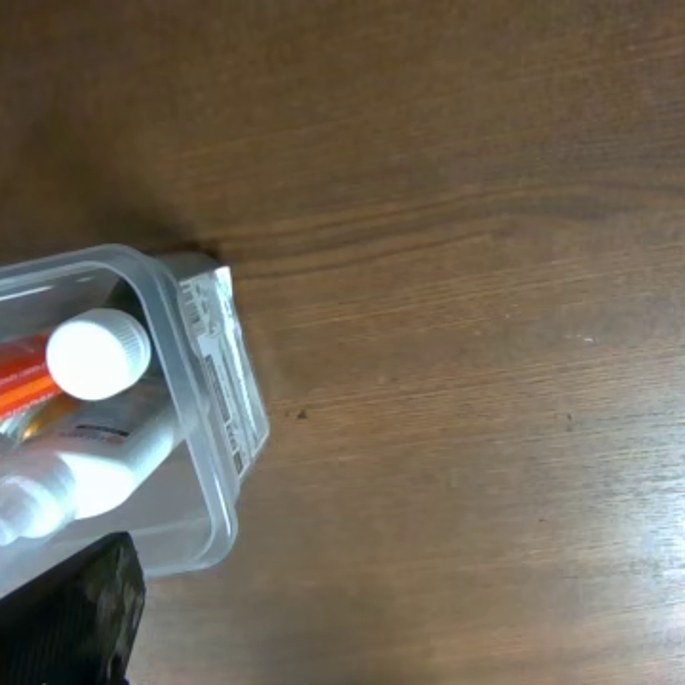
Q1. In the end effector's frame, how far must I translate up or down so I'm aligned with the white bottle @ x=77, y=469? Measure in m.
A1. Move the gripper 0.075m down.

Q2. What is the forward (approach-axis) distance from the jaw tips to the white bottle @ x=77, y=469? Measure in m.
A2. About 0.125m, forward only.

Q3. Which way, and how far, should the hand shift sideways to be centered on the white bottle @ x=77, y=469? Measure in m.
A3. That's 0.125m to the left.

